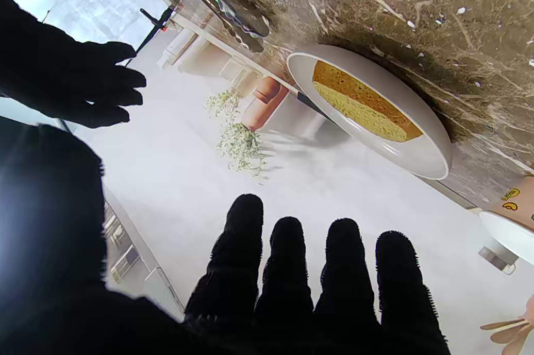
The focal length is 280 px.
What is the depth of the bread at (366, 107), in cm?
34.1
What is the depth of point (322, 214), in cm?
68.6
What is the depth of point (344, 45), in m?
0.306
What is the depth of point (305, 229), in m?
0.693
